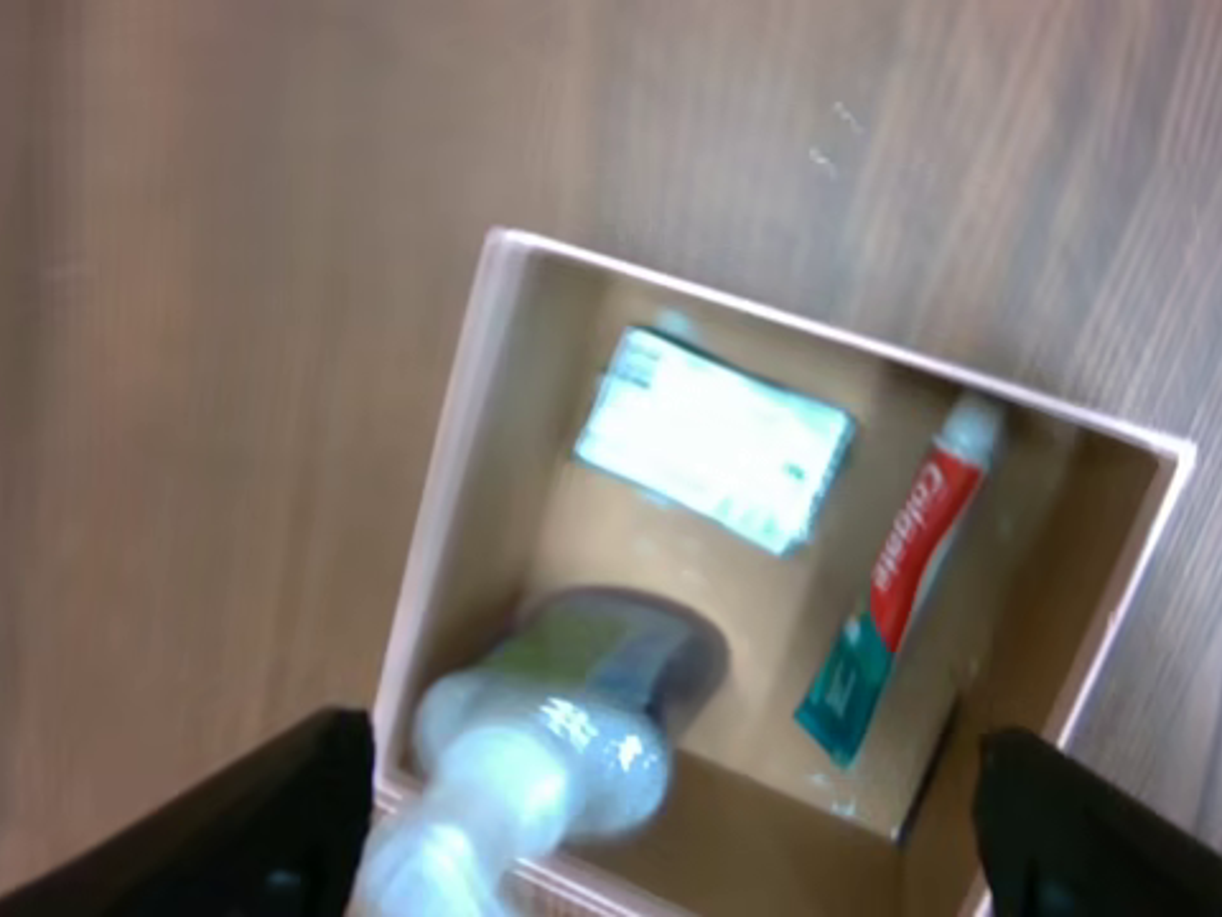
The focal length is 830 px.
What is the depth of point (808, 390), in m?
0.32
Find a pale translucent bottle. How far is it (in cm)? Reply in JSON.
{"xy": [546, 742], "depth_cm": 23.7}
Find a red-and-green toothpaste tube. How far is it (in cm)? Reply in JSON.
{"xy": [902, 574], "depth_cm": 31.0}
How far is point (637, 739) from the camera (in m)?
0.25
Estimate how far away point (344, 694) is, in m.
0.39
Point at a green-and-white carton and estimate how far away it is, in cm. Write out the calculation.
Position in the image: (716, 439)
Edges: (599, 389), (827, 491)
Apparent span = √((827 - 599)² + (491 - 389)²) = 250 px
True span ≈ 9.0 cm
Depth = focal length · true span / apparent span = 830 · 9.0 / 250 = 29.9 cm
